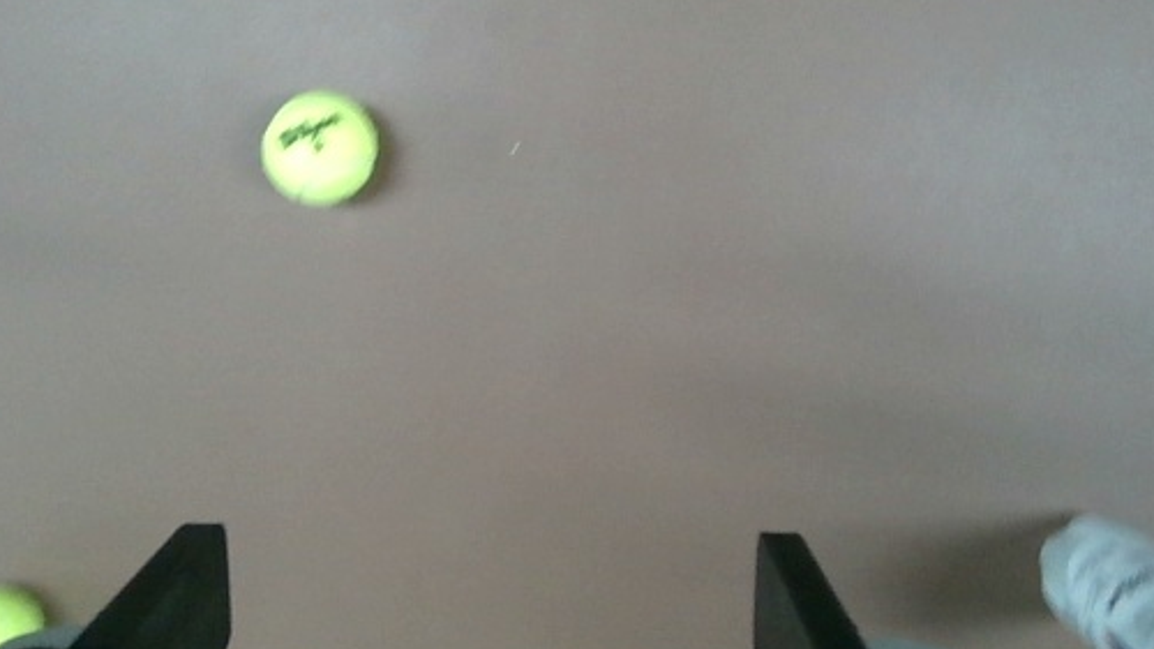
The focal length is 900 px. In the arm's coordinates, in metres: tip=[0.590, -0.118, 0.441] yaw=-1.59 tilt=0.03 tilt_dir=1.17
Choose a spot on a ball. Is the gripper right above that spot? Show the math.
Ball: pixel (319, 146)
Going straight down, the gripper lands at: (555, 285)
Error right in the image ≈ -0.139 m
Error up in the image ≈ 0.093 m
Image right, in the arm's axes = (cos(yaw), sin(yaw)) = (cos(-1.59), sin(-1.59)) = (-0.019, -1.000)
Image up, in the arm's axes = (-sin(yaw), cos(yaw)) = (1.000, -0.019)
Move = error right × image right + error up × image up = -0.139 × (-0.019, -1.000) + 0.093 × (1.000, -0.019) = (0.096, 0.137) m
Goal = tip + move = (0.590, -0.118) + (0.096, 0.137) = (0.686, 0.019) m
Length of the move = √(0.096² + 0.137²) = 0.167 m
Lined up (within 0.02 m)? 0.167 ≥ 0.02, so no
